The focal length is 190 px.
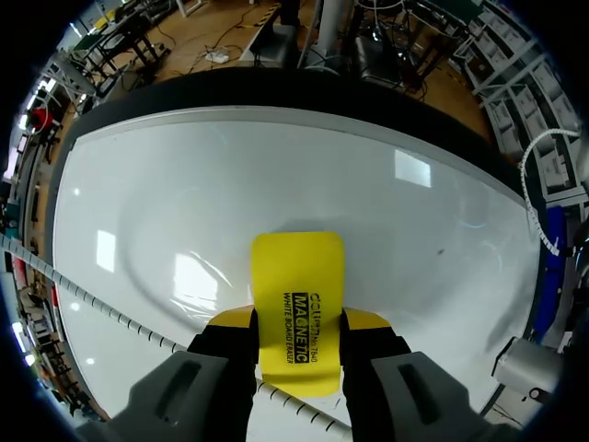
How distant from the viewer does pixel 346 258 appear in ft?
0.416

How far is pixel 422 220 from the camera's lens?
0.132 m

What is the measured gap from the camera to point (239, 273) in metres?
0.123

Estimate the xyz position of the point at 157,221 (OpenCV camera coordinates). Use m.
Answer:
(-0.111, -0.003, 0.123)

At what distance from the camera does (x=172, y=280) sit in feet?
0.393

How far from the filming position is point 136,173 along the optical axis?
0.125 m

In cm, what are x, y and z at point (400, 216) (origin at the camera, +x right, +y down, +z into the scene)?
(7.6, -0.6, 13.1)

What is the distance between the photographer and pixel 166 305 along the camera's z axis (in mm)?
118

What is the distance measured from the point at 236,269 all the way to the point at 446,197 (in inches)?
7.16

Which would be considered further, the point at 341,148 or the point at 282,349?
the point at 341,148

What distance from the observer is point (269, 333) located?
3.54 inches

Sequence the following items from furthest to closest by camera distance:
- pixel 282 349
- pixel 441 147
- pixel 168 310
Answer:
pixel 441 147 → pixel 168 310 → pixel 282 349

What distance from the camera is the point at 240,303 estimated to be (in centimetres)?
12.1

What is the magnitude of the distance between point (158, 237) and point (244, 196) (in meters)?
0.077

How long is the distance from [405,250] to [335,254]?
7.0cm

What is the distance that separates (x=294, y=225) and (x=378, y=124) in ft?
0.375

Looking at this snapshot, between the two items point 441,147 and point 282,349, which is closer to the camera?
point 282,349

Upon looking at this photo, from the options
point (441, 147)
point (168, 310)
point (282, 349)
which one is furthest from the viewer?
point (441, 147)

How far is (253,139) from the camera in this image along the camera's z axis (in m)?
0.131

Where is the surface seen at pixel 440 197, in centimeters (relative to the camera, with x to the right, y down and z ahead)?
(12.2, -2.4, 13.4)

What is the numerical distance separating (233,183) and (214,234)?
3.7 centimetres

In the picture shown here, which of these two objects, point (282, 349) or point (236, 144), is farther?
point (236, 144)

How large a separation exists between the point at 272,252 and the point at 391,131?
0.449 feet
